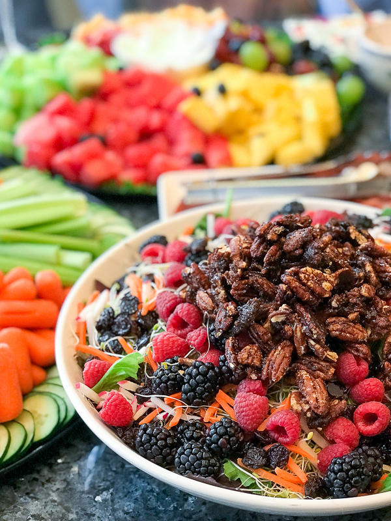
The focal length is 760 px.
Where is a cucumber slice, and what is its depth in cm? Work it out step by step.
Location: (42, 413)
Endpoints: (38, 393), (47, 437)
Span in the image = √((47 - 38)² + (437 - 393)²) = 45 px
True span ≈ 3.1 cm
Depth = focal length · true span / span in the image = 760 · 3.1 / 45 = 52.4 cm
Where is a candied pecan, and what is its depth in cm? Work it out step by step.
Location: (313, 391)
Endpoints: (300, 370), (326, 412)
Span in the image = √((326 - 300)² + (412 - 370)²) = 49 px
True span ≈ 2.9 cm
Depth = focal length · true span / span in the image = 760 · 2.9 / 49 = 45.0 cm
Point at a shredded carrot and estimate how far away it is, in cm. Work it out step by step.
Location: (275, 479)
Endpoints: (238, 462), (304, 492)
Span in the image = √((304 - 238)² + (492 - 462)²) = 72 px
True span ≈ 4.1 cm
Depth = focal length · true span / span in the image = 760 · 4.1 / 72 = 43.3 cm
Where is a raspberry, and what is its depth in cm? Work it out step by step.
Location: (168, 346)
Endpoints: (153, 348), (188, 344)
Span in the image = √((188 - 153)² + (348 - 344)²) = 35 px
True span ≈ 2.2 cm
Depth = focal length · true span / span in the image = 760 · 2.2 / 35 = 47.8 cm
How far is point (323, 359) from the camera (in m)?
0.459
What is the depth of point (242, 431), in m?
0.447
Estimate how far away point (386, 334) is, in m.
0.468
